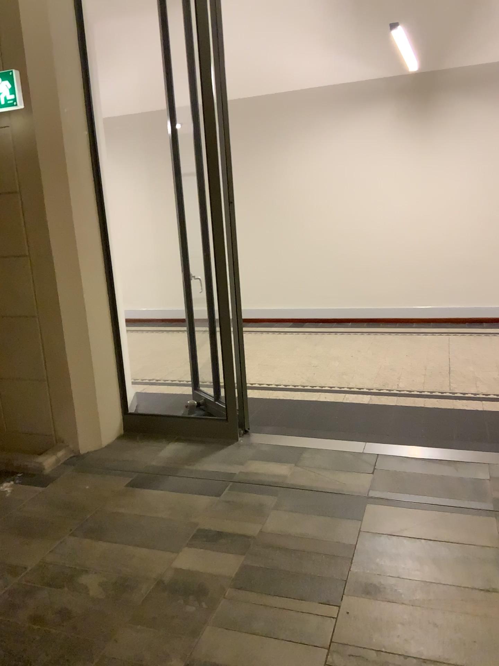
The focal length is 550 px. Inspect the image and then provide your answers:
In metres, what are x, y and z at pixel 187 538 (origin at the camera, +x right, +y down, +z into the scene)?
(-0.29, 1.00, 2.60)

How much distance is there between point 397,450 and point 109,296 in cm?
214

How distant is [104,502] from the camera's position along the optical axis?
2.99 meters

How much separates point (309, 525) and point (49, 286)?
6.94 ft

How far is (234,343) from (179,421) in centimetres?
77

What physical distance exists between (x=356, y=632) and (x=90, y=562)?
1.19 metres

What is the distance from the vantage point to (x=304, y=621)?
2.01 metres

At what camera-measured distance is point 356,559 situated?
7.73ft

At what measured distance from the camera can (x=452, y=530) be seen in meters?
2.52

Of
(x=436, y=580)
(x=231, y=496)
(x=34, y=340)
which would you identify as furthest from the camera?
(x=34, y=340)

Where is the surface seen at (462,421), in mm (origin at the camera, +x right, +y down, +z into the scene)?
(1454, 649, 3758)

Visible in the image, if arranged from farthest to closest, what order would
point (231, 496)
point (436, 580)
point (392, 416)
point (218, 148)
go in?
point (392, 416)
point (218, 148)
point (231, 496)
point (436, 580)

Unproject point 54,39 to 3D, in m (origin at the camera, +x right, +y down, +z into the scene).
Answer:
(-1.14, -1.69, 3.27)

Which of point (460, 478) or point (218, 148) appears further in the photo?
point (218, 148)

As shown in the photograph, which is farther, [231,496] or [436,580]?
[231,496]

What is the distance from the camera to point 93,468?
134 inches

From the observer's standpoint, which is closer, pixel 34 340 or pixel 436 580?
pixel 436 580

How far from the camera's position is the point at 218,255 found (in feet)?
11.4

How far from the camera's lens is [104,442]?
3.76 metres

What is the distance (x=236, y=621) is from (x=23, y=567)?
1.03m

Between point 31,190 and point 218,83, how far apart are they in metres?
1.33

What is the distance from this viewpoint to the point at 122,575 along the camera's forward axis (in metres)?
2.35

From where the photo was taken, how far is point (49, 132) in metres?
3.31
